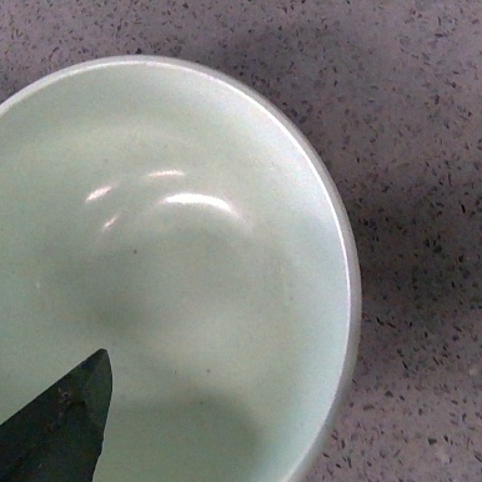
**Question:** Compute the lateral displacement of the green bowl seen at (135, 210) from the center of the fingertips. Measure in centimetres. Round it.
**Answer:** Left: 5 cm.

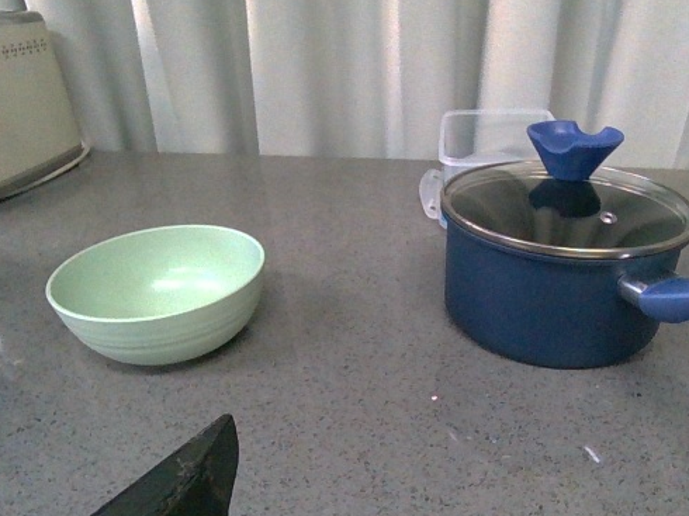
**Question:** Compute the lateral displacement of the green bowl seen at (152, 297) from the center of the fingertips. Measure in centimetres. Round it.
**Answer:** Left: 20 cm.

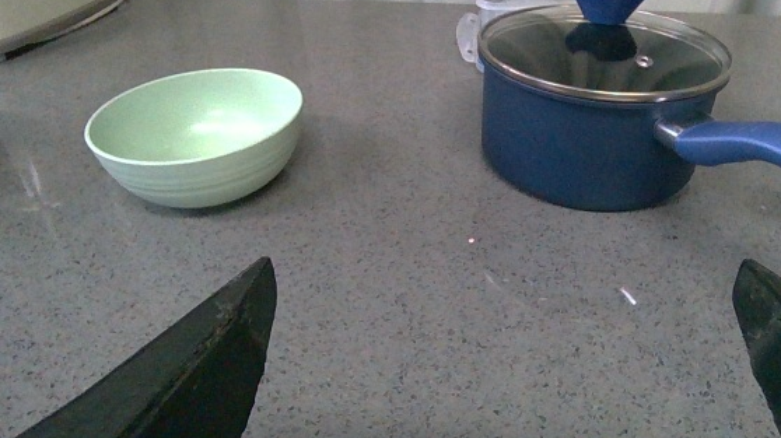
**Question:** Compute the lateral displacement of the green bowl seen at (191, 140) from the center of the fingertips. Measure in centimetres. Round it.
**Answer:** Left: 20 cm.

